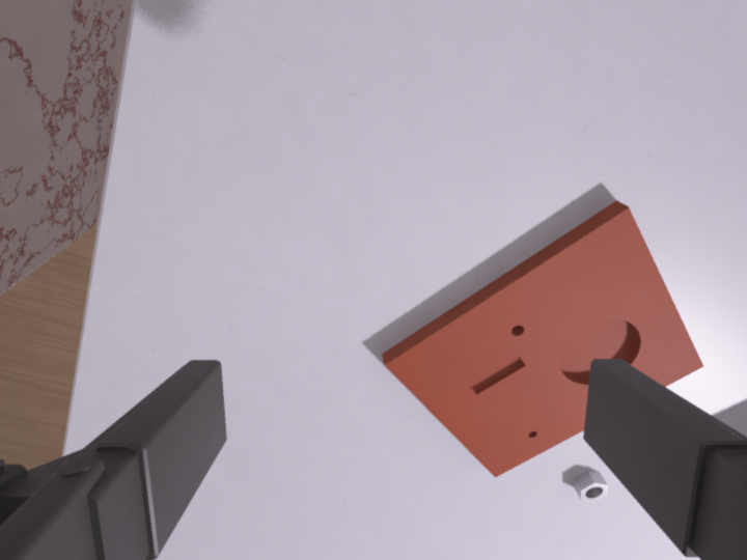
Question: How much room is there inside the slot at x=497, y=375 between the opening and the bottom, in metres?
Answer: 0.003 m

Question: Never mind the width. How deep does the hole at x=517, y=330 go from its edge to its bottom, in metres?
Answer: 0.007 m

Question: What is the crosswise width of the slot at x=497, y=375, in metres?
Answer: 0.009 m

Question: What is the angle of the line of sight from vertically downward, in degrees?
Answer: 28°

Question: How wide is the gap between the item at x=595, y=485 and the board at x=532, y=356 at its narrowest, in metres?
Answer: 0.055 m

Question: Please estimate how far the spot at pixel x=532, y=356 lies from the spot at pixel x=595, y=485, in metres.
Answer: 0.137 m

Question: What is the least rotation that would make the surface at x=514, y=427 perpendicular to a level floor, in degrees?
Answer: 90°

